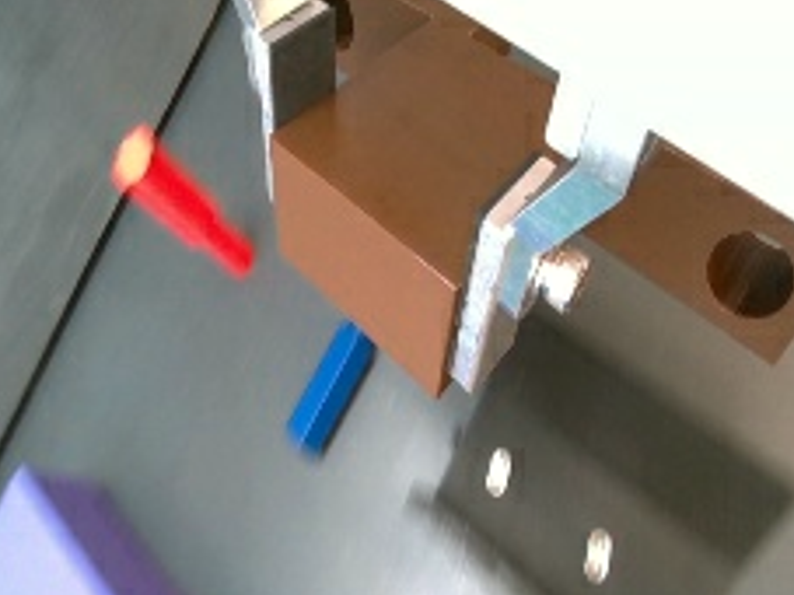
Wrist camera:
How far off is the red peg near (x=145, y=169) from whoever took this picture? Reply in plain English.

Somewhere near 25.6 cm.

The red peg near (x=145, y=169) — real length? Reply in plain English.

Estimated 9.6 cm.

